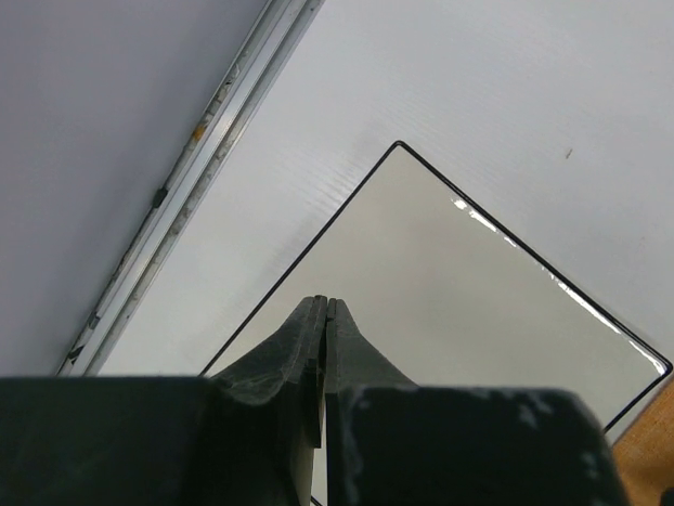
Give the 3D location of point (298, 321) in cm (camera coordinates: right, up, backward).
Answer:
(-1.1, -1.8, -11.6)

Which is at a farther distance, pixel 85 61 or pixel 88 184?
pixel 88 184

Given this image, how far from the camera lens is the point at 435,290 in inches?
11.66

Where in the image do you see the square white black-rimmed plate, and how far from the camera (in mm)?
[444, 319], 296 mm

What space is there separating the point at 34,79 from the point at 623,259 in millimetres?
363

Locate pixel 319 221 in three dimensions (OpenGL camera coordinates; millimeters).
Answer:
(-14, 22, -306)

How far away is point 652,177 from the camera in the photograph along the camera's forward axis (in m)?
0.28

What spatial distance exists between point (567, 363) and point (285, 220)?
8.53 inches

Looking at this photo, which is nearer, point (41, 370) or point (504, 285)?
point (504, 285)

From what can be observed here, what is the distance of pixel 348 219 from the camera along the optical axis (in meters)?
0.30

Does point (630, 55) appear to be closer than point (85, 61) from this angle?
No

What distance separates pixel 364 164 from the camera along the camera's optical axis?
0.30m

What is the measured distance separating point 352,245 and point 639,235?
0.622ft

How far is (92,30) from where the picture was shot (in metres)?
0.23

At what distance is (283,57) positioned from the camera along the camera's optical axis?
317mm

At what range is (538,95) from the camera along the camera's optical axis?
0.28 meters

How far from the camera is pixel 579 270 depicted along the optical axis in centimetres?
28.3

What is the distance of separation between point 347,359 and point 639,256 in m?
0.27
